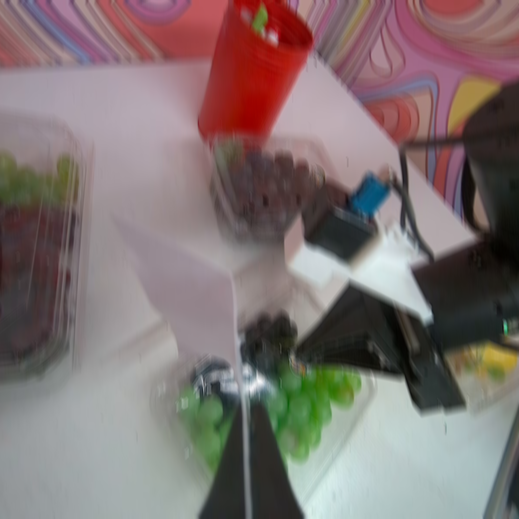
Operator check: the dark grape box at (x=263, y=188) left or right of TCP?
My answer: right.
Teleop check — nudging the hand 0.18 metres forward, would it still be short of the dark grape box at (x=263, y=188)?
yes
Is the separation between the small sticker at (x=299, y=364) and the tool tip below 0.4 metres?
yes
